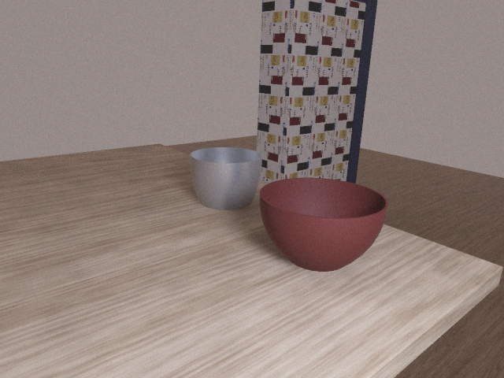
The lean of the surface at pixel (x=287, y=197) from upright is 12 deg.
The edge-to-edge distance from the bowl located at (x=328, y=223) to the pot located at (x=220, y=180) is 4.2 inches.
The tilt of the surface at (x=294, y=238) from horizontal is 75 deg.
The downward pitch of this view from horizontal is 18 deg.
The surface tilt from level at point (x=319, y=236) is 81 deg.
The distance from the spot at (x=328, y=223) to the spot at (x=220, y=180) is 10.4 inches.
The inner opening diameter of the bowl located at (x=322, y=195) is 6.0 inches.
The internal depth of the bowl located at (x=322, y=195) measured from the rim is 3.2 inches.
